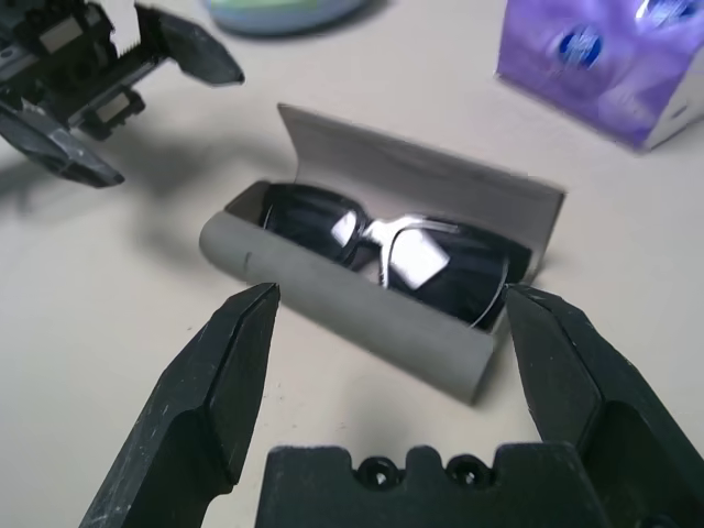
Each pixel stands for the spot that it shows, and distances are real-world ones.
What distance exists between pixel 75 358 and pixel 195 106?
8.46 inches

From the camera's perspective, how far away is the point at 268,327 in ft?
0.382

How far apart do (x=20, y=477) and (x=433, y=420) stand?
0.173m

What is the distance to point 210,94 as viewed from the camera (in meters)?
0.353

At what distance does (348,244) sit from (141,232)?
0.133m

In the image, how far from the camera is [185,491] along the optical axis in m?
0.075

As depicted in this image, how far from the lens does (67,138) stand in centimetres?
20.2

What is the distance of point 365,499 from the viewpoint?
5.6 cm

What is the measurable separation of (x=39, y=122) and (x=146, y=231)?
79 mm

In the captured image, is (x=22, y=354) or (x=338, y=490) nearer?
(x=338, y=490)

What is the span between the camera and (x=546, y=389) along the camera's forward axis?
0.320ft

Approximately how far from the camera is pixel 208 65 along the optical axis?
0.763 ft

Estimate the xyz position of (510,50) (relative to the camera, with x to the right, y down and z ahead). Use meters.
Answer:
(0.111, -0.144, 0.296)

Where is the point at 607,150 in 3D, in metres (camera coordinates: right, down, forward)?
(0.159, -0.068, 0.265)

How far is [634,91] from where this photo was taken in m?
0.242

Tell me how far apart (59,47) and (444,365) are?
0.245 metres

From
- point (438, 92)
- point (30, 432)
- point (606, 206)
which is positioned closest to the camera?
point (30, 432)

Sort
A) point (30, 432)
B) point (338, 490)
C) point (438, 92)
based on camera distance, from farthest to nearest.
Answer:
point (438, 92), point (30, 432), point (338, 490)

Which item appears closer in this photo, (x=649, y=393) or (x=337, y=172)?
(x=649, y=393)

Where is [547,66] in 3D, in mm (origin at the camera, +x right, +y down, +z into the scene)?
(127, -124, 278)

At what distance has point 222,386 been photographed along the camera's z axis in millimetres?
83

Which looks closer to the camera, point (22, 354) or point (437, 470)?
point (437, 470)

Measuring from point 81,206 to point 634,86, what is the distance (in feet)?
1.115
